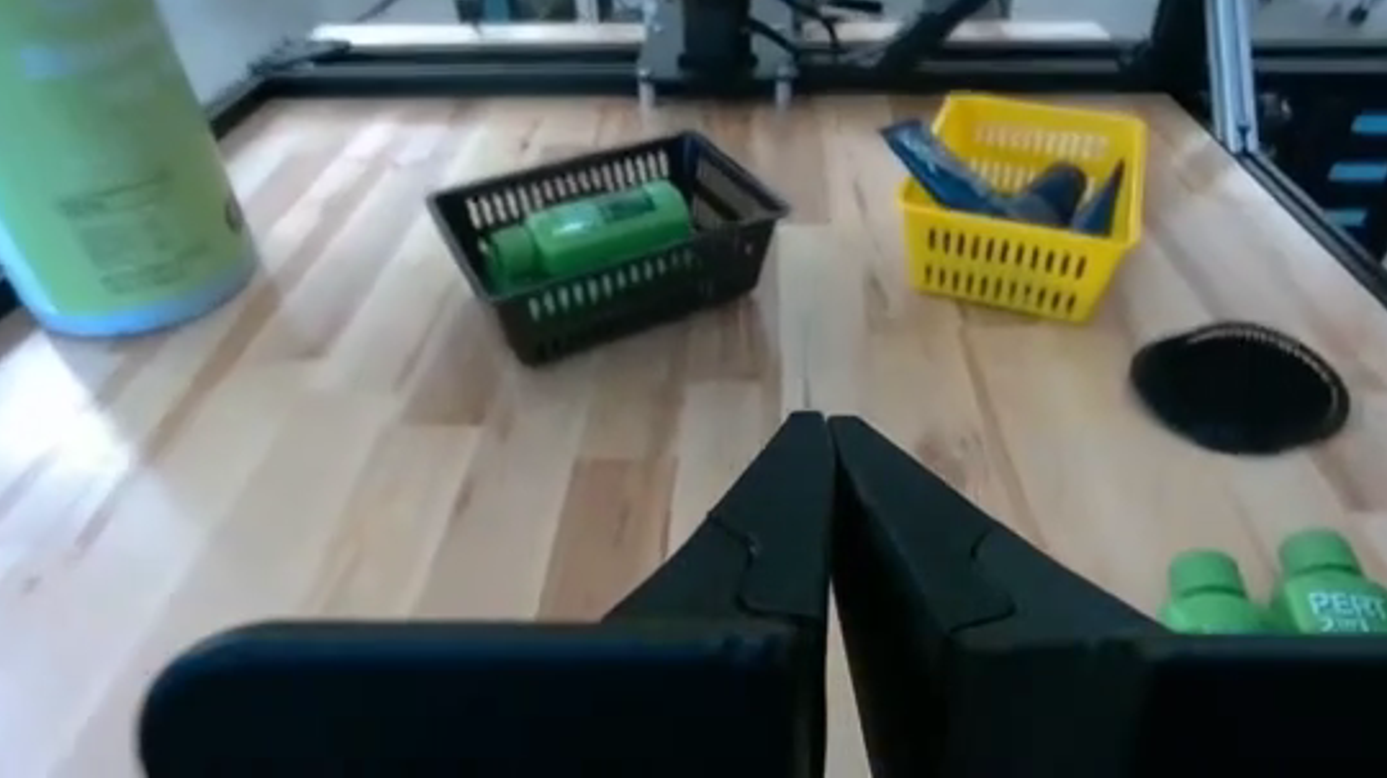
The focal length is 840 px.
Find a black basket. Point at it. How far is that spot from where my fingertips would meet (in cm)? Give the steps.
Where the fingertips would meet: pixel (827, 469), depth ≈ 11.0 cm
Black basket: pixel (697, 278), depth ≈ 41.0 cm
Forward = object depth - fingertip depth = 41.0 - 11.0 = 30.0 cm
Right of the fingertips ≈ -3.6 cm
Down from the fingertips ≈ -4.1 cm
Total distance = √(forward² + right² + down²) = √(30.0² + (-3.6)² + (-4.1)²) = 30.5 cm
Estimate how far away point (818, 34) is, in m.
0.712
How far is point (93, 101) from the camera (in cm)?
36.1
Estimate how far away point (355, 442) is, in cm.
35.8
